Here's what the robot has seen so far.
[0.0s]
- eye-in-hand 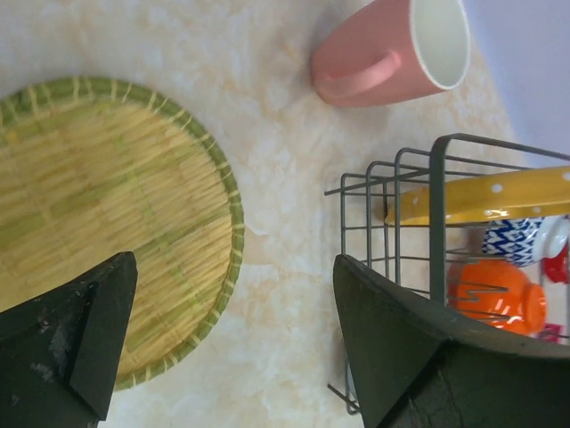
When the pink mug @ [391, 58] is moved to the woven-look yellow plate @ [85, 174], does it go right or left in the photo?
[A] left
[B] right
[A]
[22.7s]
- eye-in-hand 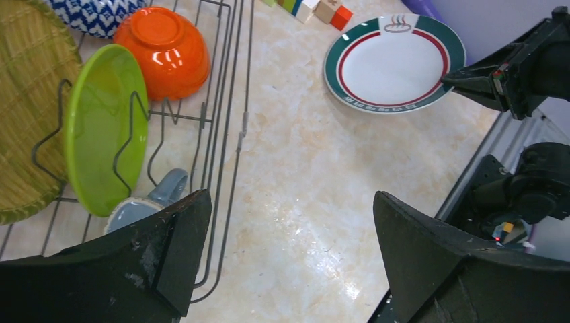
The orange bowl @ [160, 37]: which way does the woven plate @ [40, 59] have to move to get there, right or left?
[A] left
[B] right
[B]
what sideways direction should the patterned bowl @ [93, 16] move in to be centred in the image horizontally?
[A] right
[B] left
[A]
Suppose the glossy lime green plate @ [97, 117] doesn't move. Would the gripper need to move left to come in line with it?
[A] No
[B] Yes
[B]
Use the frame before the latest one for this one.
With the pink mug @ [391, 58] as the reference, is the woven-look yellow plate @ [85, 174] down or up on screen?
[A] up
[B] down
[B]
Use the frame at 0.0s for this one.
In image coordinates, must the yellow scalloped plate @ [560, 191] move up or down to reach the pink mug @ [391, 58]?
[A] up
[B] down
[A]
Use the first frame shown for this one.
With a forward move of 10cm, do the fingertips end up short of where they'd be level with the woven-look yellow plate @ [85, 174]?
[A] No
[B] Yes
[A]
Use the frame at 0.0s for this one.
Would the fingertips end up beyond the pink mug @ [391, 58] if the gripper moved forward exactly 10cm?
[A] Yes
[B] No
[B]
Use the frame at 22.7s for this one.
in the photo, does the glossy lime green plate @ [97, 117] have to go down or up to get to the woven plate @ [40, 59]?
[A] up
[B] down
[A]
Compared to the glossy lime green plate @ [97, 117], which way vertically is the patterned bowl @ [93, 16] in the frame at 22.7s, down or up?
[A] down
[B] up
[B]
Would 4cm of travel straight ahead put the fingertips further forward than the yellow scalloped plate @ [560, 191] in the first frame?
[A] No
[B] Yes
[A]
